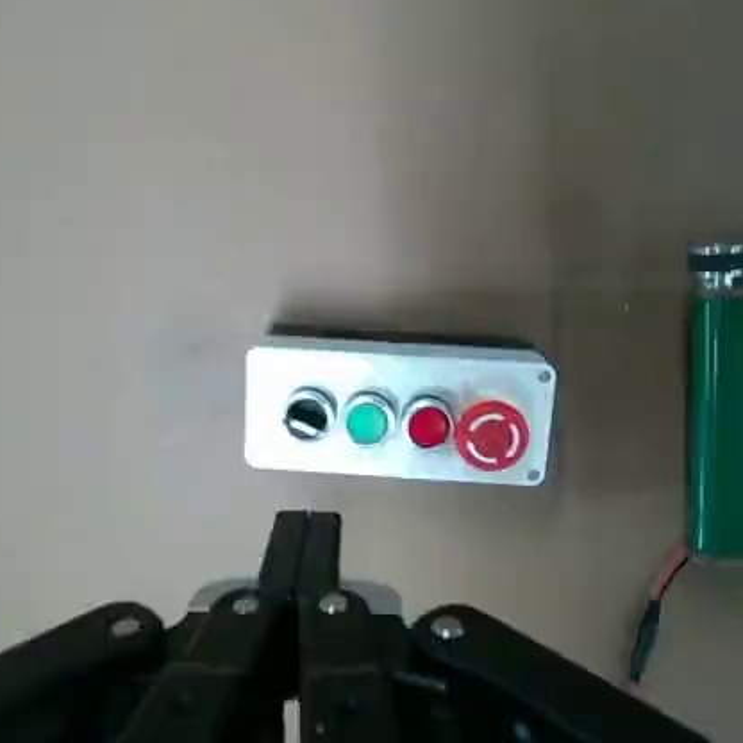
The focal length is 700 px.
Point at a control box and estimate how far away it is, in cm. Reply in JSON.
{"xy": [334, 404], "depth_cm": 38.3}
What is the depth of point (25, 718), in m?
0.09
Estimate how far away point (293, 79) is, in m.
0.42
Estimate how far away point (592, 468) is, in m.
0.46
